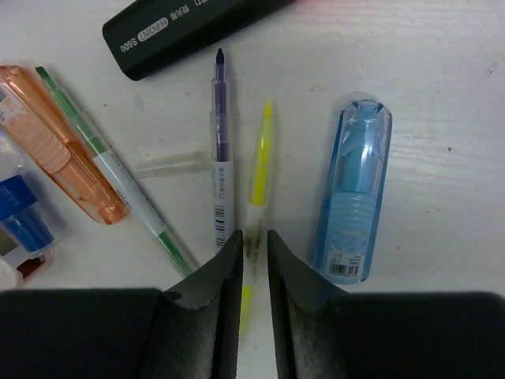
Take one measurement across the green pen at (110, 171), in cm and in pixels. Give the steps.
True size ~ 1.0 cm
Opposite edges: (104, 177), (121, 164)
Size in pixels = sqrt((121 - 104)**2 + (177 - 164)**2) = 21 px
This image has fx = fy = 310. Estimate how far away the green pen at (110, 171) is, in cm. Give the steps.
Distance from the camera = focal length * true size / size in pixels = 310 * 1.0 / 21 = 14.8 cm
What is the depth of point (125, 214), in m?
0.161
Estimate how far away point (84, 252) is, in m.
0.182
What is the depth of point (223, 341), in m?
0.067
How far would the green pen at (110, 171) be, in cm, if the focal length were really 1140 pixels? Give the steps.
Distance from the camera = focal length * true size / size in pixels = 1140 * 1.0 / 21 = 54.3 cm
